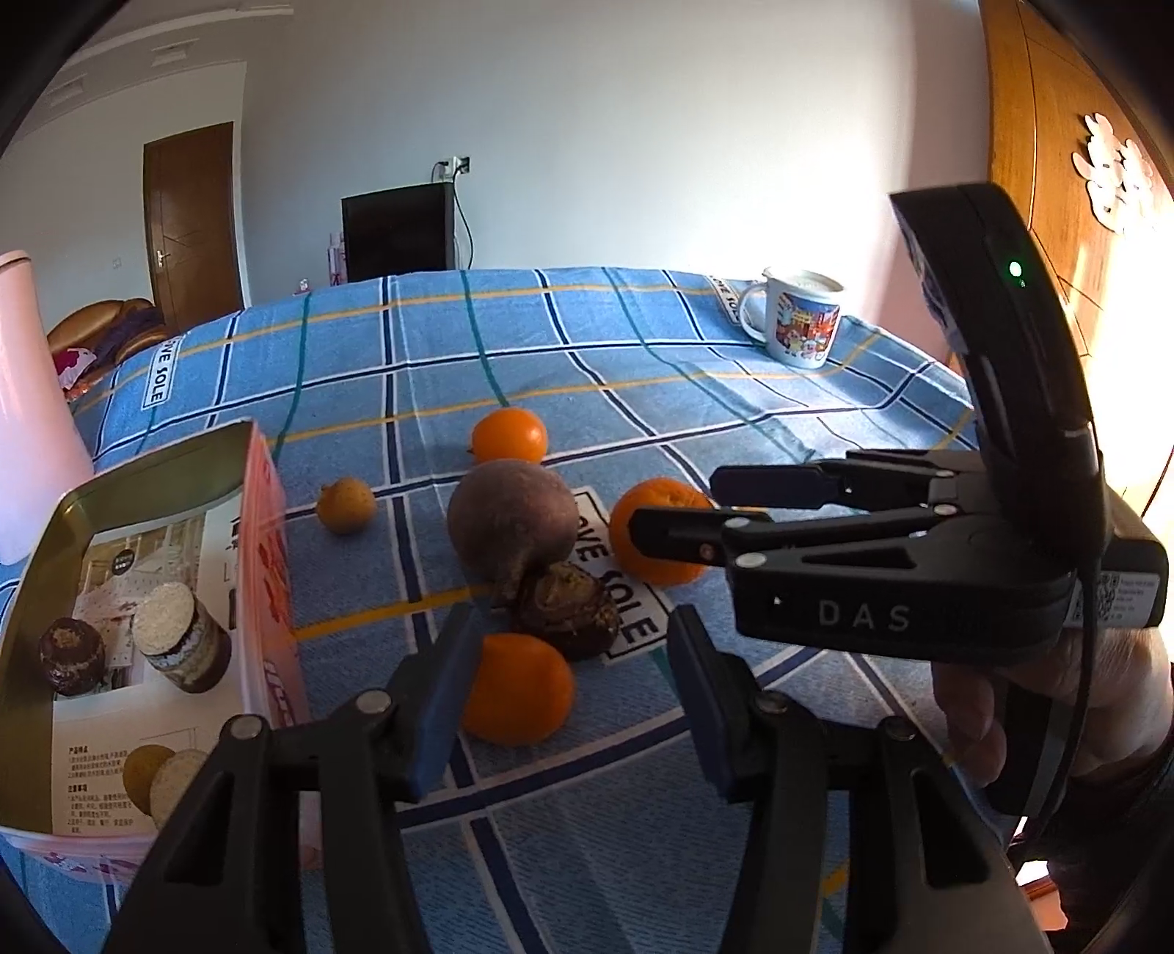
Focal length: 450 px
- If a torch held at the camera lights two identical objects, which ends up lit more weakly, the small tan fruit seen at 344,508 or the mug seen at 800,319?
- The mug
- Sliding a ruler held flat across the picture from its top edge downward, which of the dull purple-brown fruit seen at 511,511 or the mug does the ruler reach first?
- The mug
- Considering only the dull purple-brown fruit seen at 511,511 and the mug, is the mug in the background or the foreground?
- The background
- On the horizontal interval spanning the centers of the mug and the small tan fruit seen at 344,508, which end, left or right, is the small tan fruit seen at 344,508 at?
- Left
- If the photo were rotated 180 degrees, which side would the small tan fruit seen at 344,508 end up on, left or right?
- Right
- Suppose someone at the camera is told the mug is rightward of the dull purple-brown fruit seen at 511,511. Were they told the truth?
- Yes
